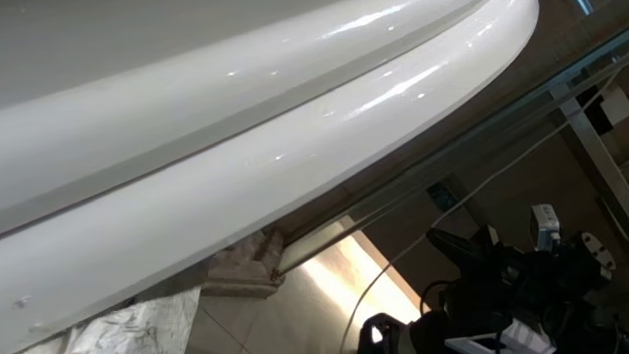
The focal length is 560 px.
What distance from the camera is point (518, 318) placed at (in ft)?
2.06

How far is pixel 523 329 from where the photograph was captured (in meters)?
0.63

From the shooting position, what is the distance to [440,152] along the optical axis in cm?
130.8

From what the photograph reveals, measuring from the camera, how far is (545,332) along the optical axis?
63.1 cm
